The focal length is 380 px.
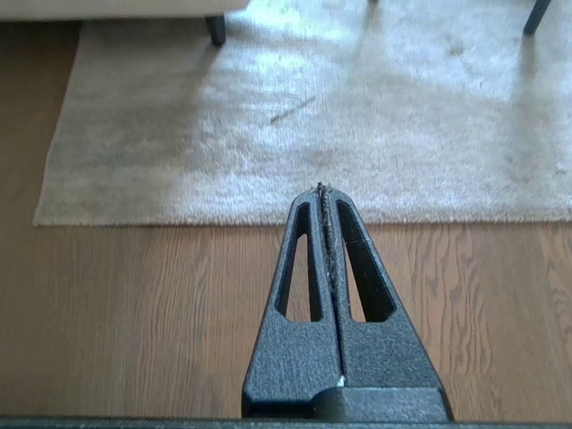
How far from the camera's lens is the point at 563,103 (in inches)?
32.14

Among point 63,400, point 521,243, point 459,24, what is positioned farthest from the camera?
point 459,24

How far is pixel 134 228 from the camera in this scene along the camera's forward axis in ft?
2.46

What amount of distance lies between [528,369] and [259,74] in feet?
2.55

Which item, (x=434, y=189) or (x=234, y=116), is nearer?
(x=434, y=189)

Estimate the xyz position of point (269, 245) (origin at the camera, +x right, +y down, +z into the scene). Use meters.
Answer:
(-0.033, 0.059, 0.727)

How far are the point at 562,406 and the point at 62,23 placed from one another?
1302mm

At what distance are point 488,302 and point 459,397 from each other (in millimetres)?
170

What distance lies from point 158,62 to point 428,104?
2.019ft

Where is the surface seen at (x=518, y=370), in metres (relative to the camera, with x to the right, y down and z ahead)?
(0.387, 0.260, 0.629)

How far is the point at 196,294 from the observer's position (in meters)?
0.70

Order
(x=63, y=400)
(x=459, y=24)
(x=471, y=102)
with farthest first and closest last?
(x=459, y=24) > (x=471, y=102) > (x=63, y=400)

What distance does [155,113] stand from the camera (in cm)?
83.7

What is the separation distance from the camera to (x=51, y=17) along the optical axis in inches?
29.84

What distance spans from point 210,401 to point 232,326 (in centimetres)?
12.4

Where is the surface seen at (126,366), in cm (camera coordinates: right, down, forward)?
(-27.5, 26.2, 66.1)

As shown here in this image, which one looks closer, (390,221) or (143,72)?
(390,221)

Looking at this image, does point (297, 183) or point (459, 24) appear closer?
point (297, 183)

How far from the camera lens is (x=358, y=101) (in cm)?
83.2

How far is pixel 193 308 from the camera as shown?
0.69 meters

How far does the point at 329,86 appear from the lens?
0.85m

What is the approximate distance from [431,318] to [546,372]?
0.20 m

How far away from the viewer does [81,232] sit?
0.75 metres
